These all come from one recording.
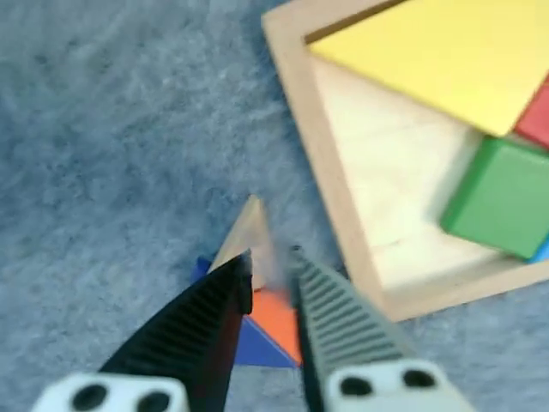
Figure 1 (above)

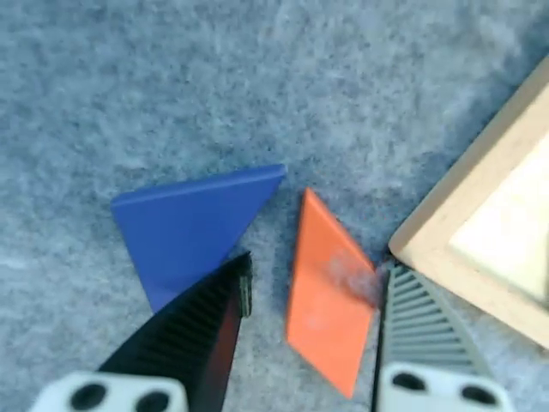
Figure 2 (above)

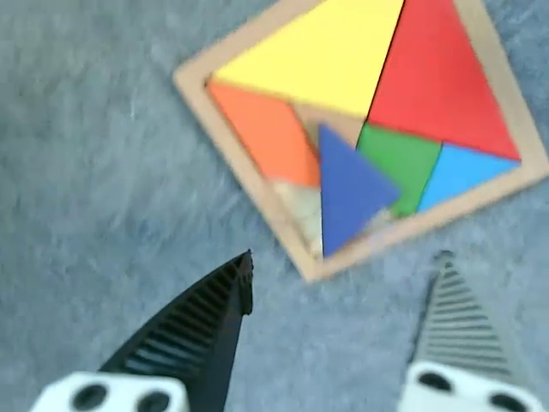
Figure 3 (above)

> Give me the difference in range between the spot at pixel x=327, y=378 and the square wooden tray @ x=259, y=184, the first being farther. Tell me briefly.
Roughly 4.6 cm farther from the camera.
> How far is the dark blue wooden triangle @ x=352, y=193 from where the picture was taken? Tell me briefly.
It's 17.3 cm away.
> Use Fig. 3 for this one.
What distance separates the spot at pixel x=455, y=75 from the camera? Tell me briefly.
I'd estimate 15.4 cm.
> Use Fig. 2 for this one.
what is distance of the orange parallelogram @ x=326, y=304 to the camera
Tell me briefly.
Somewhere near 11.7 cm.
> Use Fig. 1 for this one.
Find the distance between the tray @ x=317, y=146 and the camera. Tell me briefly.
I'd say 12.5 cm.
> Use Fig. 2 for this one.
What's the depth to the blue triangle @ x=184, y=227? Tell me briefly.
The camera is 10.9 cm from the blue triangle @ x=184, y=227.
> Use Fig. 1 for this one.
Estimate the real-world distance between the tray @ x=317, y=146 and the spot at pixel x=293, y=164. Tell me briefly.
1.4 cm
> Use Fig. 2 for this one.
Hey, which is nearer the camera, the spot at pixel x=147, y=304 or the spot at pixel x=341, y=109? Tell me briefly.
The spot at pixel x=341, y=109 is the nearer one.
